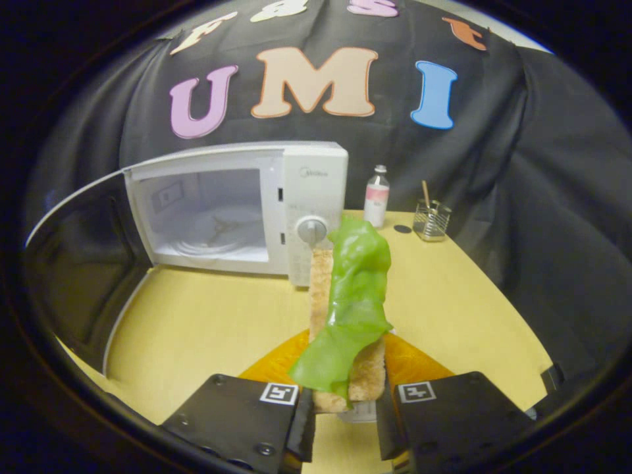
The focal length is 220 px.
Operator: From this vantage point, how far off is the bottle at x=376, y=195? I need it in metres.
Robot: 0.525 metres
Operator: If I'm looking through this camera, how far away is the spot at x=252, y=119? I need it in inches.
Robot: 20.5 inches
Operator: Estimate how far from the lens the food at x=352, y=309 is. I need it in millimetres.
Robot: 94 millimetres
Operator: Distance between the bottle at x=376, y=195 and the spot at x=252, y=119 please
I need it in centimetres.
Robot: 45.2 centimetres
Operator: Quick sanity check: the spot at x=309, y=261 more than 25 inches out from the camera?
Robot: No
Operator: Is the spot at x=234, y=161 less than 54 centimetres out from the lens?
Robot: Yes
